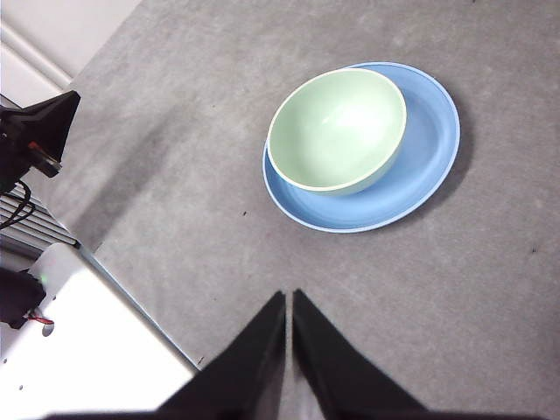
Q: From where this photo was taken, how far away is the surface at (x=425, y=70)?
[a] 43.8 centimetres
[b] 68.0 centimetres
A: a
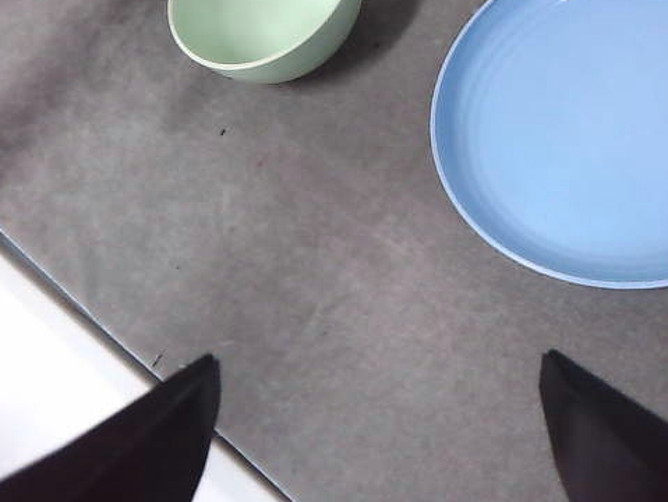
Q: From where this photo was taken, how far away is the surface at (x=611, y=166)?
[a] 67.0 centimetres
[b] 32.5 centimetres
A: b
